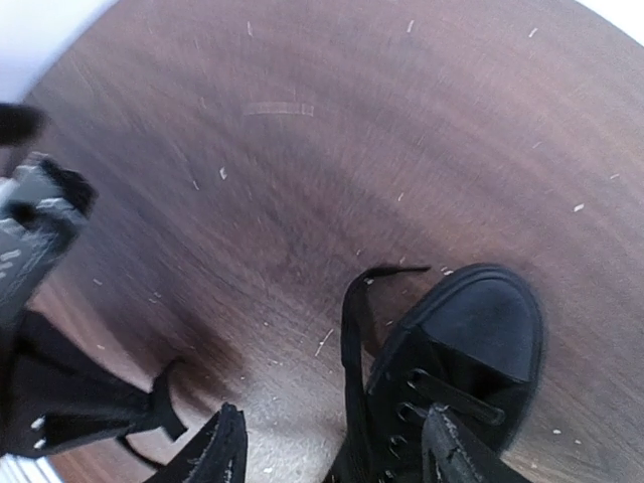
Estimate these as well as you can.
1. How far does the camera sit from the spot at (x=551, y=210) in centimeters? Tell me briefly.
I'd estimate 19.7cm.
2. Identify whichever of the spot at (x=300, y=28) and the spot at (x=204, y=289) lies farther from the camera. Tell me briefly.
The spot at (x=300, y=28) is farther.
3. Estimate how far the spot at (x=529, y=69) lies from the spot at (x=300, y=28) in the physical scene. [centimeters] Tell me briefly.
Straight line: 20.2cm.
